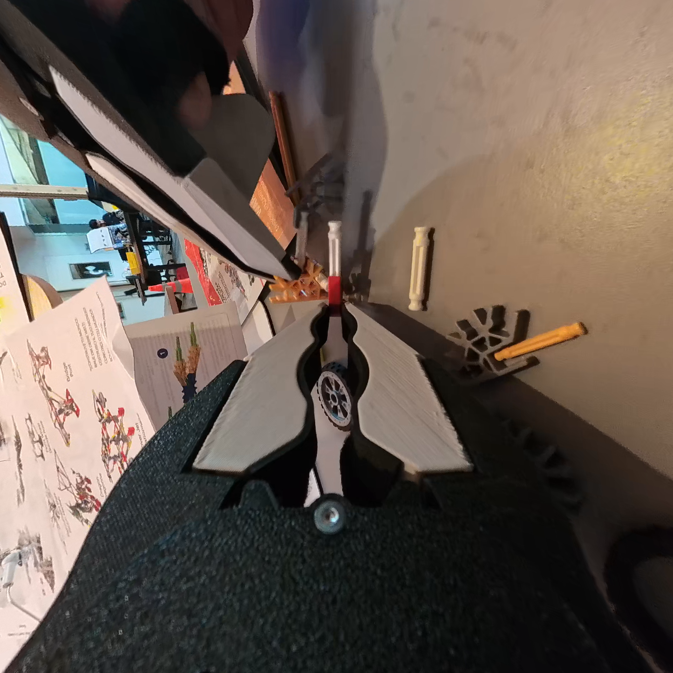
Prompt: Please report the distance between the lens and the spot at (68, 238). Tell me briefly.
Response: The spot at (68, 238) sits 476.9 cm from the camera.

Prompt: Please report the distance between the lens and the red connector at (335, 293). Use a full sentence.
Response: The red connector at (335, 293) has a depth from the camera of 13.9 cm.

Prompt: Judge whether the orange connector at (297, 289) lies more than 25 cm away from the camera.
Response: No.

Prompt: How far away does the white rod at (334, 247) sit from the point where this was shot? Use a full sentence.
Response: The range from the camera to the white rod at (334, 247) is 13.3 cm.

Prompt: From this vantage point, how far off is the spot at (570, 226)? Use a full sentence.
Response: The photo places the spot at (570, 226) at a depth of 7.6 cm.

